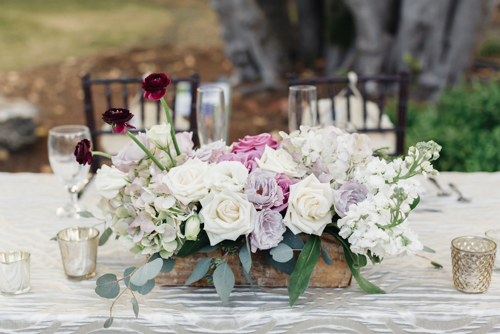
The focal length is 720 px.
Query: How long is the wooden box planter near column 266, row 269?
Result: roughly 26.9 centimeters
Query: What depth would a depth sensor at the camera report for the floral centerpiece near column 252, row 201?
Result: roughly 96.0 centimeters
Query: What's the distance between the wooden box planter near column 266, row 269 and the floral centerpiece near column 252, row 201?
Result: roughly 11.2 centimeters
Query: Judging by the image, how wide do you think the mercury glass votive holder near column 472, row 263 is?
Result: roughly 5.6 centimeters
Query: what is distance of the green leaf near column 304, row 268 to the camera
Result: roughly 96.1 centimeters
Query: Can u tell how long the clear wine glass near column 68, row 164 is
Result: roughly 15.8 centimeters
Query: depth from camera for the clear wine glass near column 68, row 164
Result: roughly 123.1 centimeters
